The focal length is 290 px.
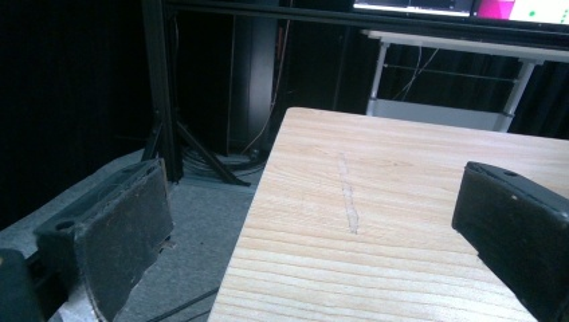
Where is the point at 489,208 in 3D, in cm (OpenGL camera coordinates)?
(5.2, -1.2, -7.4)

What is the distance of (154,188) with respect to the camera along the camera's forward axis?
7.8 cm

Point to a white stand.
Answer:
(443, 108)

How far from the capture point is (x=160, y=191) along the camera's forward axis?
0.265ft

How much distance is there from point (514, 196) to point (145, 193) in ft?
0.292

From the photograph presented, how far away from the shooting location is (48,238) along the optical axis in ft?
0.172

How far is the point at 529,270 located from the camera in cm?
6.5

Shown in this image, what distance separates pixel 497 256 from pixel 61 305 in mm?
98

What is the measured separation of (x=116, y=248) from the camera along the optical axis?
6.3 centimetres

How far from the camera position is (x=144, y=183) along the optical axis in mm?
74

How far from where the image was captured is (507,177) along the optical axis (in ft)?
0.239

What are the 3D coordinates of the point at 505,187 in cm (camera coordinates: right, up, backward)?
(5.3, -0.6, -7.0)

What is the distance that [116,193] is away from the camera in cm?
6.5
